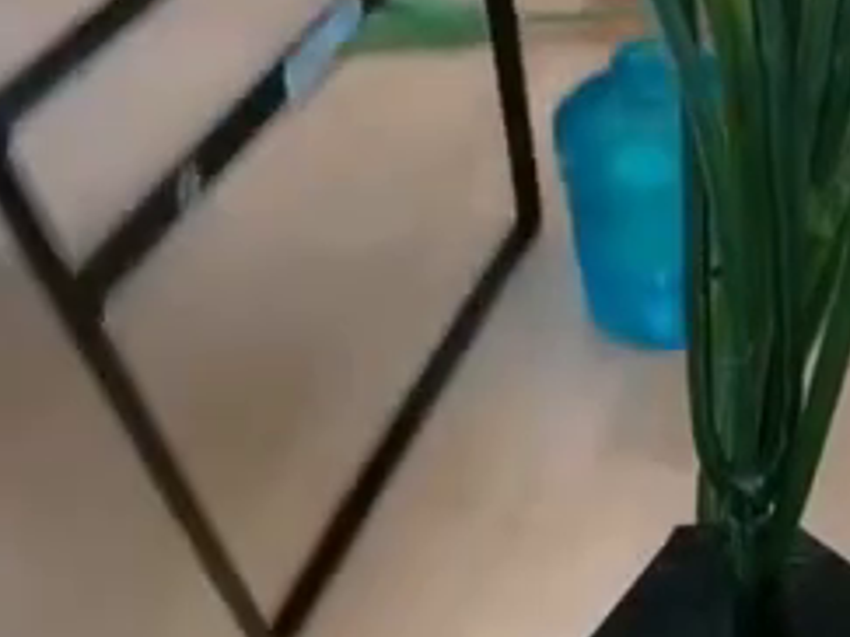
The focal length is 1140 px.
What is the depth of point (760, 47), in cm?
8.9
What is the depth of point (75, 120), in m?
0.25
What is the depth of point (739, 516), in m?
0.10
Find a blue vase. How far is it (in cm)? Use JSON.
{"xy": [624, 106], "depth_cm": 35.2}
